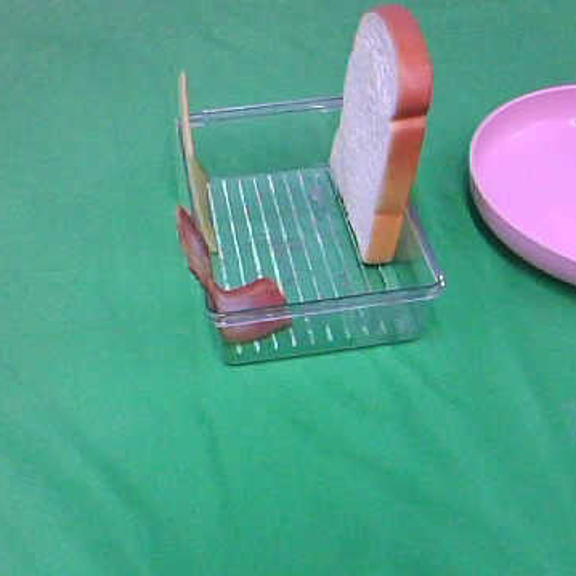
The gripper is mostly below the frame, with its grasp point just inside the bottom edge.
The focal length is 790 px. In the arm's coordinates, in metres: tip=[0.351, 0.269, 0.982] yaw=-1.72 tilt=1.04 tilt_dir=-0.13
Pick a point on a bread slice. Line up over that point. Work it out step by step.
Bread slice: pixel (387, 84)
Spot straight below the gripper: below the image
Offset right in the image ~ 0.062 m
Offset up in the image ~ 0.341 m
Image right, in the arm's axes = (cos(yaw), sin(yaw)) = (cos(-1.72), sin(-1.72)) = (-0.149, -0.989)
Image up, in the arm's axes = (-sin(yaw), cos(yaw)) = (0.989, -0.149)
Move = offset right * image right + offset up * image up = 0.062 * (-0.149, -0.989) + 0.341 * (0.989, -0.149) = (0.328, -0.112) m
New position = tip + move = (0.351, 0.269) + (0.328, -0.112) = (0.679, 0.157) m
Length of the move = sqrt(0.328**2 + (-0.112)**2) = 0.347 m
Lined up already (within 0.02 m)? 0.347 >= 0.02, so no
